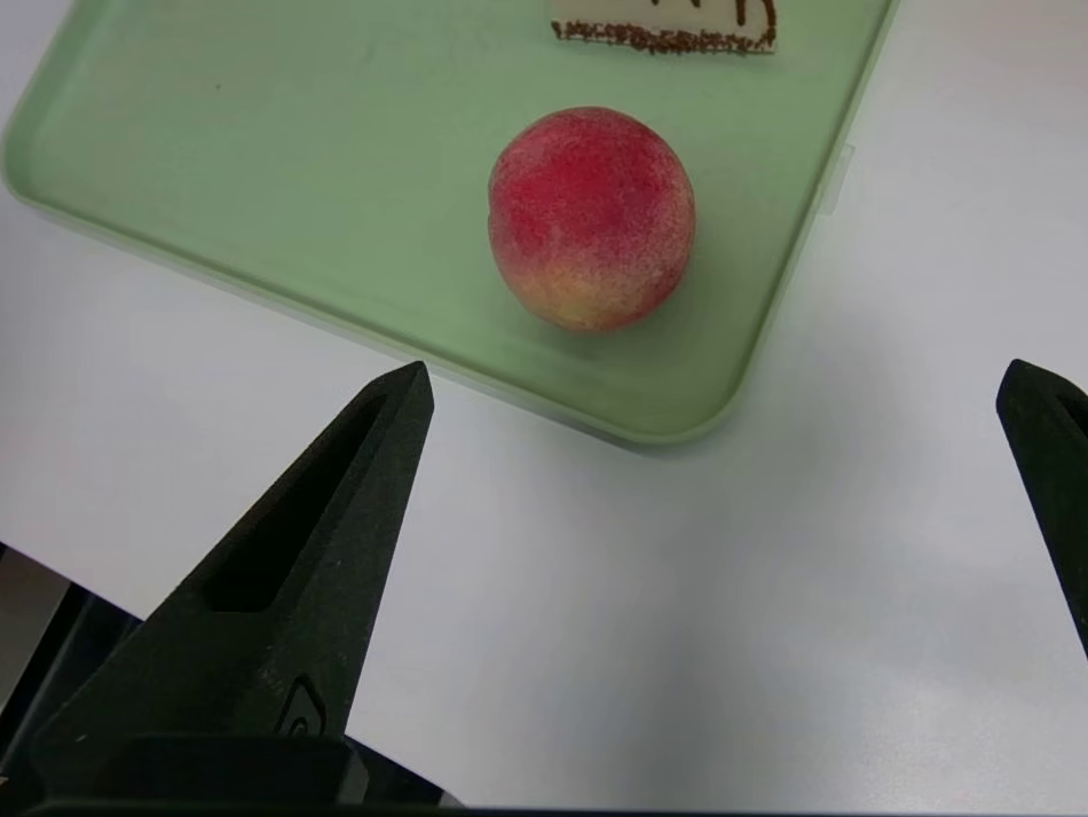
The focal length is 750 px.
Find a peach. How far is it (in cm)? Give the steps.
Location: (589, 179)
Edges: (592, 108), (592, 330)
Apparent size = 330 − 108 = 222 px
Physical size ≈ 7.2 cm
Distance = focal length × physical size / apparent size = 750 × 7.2 / 222 = 24.3 cm
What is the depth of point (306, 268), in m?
0.323
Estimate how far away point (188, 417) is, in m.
0.321
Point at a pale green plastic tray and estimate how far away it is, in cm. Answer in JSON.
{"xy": [268, 135], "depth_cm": 34.0}
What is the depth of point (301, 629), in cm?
7.5
